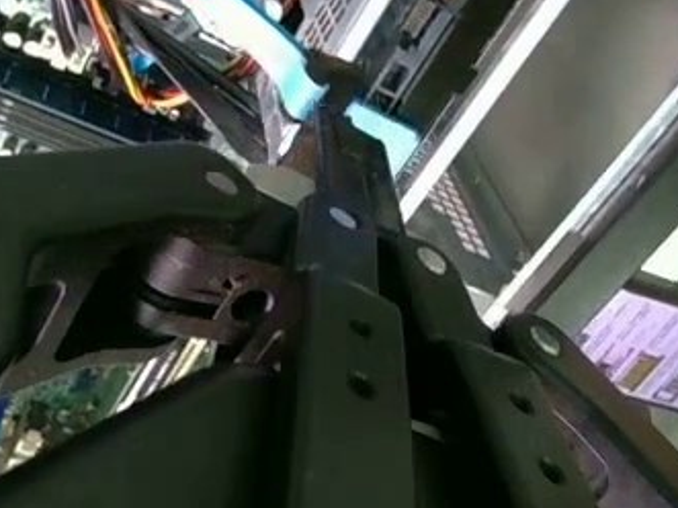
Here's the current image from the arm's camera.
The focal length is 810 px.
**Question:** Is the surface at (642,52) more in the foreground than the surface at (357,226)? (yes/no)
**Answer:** no

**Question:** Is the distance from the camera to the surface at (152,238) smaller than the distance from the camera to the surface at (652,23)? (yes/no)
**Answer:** yes

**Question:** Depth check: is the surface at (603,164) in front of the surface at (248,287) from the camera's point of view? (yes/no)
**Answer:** no

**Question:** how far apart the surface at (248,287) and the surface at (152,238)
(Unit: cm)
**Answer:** approx. 1.8 centimetres

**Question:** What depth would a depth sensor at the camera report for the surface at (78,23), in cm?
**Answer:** approx. 28.2 centimetres

